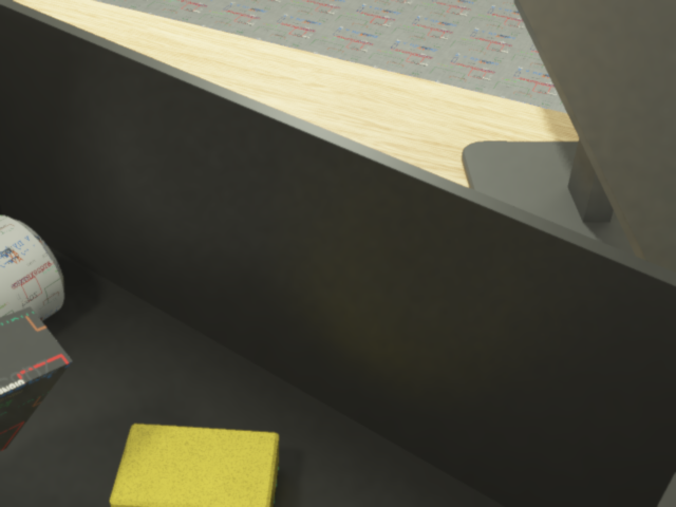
How far off is point (382, 244) from point (502, 32), in cm? Round it.

Best guess: 229 cm.

As seen in the photo, which lies farther from the camera: point (145, 451) or point (534, 67)?

Point (534, 67), I'd say.

What is the Euclidean distance between point (428, 56) and point (145, 451), in cm? Round it.

Best guess: 212 cm.

Is it point (382, 244) or point (502, 32) that's closer to the camera?

Point (382, 244), I think.

Tell me how far into the scene point (428, 56) sits, measured from the camera. In cm, please. Round it.

255 cm or so.

Point (308, 185) — depth, in cm? Round it.

55 cm.

Give me the range from the camera to point (33, 390). In cm, please. Round it.

Looks like 49 cm.

